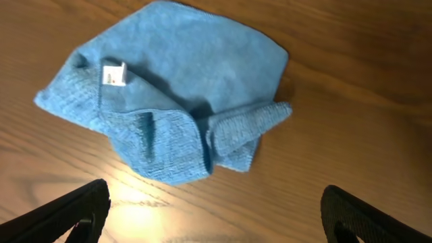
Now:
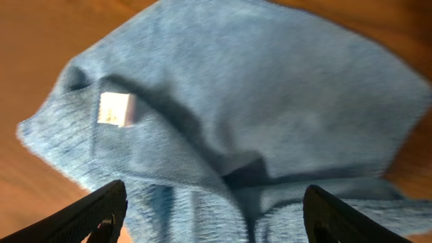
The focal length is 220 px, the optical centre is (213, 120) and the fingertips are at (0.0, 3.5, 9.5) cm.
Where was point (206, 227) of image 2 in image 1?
[176, 134]
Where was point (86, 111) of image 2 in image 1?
[91, 79]
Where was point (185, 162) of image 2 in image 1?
[161, 100]
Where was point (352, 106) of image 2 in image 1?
[251, 65]
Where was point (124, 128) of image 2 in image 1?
[120, 87]
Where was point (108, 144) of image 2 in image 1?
[110, 96]
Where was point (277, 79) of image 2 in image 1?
[211, 54]
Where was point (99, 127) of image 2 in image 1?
[103, 86]
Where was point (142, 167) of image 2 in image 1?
[134, 106]
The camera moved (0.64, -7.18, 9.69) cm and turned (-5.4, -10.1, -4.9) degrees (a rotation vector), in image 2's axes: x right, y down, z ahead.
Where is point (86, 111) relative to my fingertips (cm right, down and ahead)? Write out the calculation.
Same point in image 1: (91, 79)
Lens distortion: small
Without the rotation = (91, 79) rotated by (5.4, 10.1, 4.9) degrees = (140, 53)
Shift in y = 53 - 111 = -58 px
Pixels from centre = 53 - 120 = -67 px
Depth = (focal length * move down - pixels from centre * move ahead) / shift = (220 * (-7.18) - (-67) * 9.69) / (-58) = (-1579.6 - (-649.23)) / (-58) = -930.37 / (-58) = 16.0 cm
Right of the camera = (x - centre x) * depth / focal length = (86 - 213) * 16.0 / 220 = -9.2 cm
Down from the camera = (y - centre y) * depth / focal length = (111 - 120) * 16.0 / 220 = -0.7 cm
From the fingertips = (right, down, depth) - fingertips = (-9.2, -0.7, 16.0) - (0.0, 3.5, 9.5) = (-9.2, -4.2, 6.5) cm
Would closing now pinch that exact spot? no
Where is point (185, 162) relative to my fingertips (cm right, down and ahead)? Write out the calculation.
Same point in image 1: (161, 100)
Lens distortion: small
Without the rotation = (161, 100) rotated by (5.4, 10.1, 4.9) degrees = (203, 77)
Shift in y = 77 - 162 = -85 px
Pixels from centre = 77 - 120 = -43 px
Depth = (focal length * move down - pixels from centre * move ahead) / shift = (220 * (-7.18) - (-43) * 9.69) / (-85) = (-1579.6 - (-416.67)) / (-85) = -1162.93 / (-85) = 13.7 cm
Right of the camera = (x - centre x) * depth / focal length = (185 - 213) * 13.7 / 220 = -1.7 cm
Down from the camera = (y - centre y) * depth / focal length = (162 - 120) * 13.7 / 220 = 2.6 cm
From the fingertips = (right, down, depth) - fingertips = (-1.7, 2.6, 13.7) - (0.0, 3.5, 9.5) = (-1.7, -0.9, 4.2) cm
Would closing now pinch that exact spot? no
